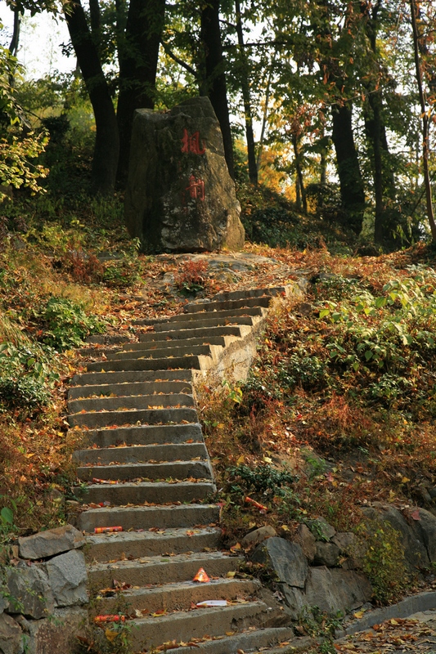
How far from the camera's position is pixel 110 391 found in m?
7.84

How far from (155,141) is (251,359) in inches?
249

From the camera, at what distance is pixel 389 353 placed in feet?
30.6

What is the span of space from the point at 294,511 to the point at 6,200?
1178 cm

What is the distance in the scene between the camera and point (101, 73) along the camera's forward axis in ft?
59.7

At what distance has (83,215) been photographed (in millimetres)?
16172

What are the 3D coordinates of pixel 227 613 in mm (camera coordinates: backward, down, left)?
(-4969, 2093, -72)

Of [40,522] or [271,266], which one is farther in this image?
[271,266]

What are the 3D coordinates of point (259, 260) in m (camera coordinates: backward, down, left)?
(-13.19, -1.29, -0.81)

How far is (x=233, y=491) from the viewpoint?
6234 mm

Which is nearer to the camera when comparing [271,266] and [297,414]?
[297,414]

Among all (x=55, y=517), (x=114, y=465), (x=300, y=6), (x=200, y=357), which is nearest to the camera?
(x=55, y=517)

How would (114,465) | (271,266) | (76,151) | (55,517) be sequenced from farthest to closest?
(76,151)
(271,266)
(114,465)
(55,517)

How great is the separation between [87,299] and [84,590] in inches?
254

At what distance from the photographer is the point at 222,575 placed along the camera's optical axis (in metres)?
5.40

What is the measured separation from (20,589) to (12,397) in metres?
3.13

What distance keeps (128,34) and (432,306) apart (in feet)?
40.6

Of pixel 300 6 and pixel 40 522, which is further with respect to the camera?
pixel 300 6

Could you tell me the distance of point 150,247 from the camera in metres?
13.7

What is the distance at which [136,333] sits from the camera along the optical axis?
32.9 ft

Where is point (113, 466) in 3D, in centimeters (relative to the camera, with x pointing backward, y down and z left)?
(-638, 131, 98)

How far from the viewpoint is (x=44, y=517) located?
5.21m

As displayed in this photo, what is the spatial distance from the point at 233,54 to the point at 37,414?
1414cm
